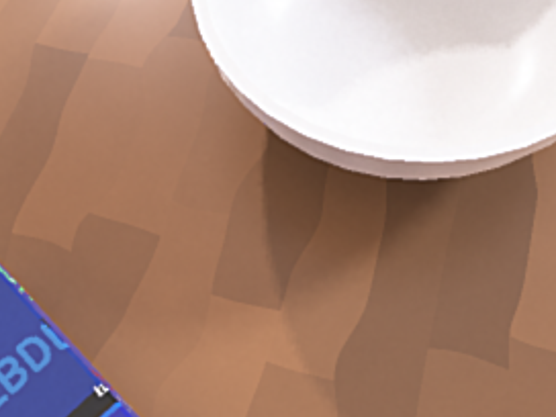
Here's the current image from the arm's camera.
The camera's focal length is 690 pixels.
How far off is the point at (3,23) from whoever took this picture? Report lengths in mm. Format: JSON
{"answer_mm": 195}
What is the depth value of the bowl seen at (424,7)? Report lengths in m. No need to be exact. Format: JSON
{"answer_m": 0.19}
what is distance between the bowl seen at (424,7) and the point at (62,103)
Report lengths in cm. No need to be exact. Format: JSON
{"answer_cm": 10}
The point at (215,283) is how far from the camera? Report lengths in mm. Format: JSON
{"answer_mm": 157}
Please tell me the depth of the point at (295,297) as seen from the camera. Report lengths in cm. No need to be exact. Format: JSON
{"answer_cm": 15}
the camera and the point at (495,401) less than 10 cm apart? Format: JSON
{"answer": false}
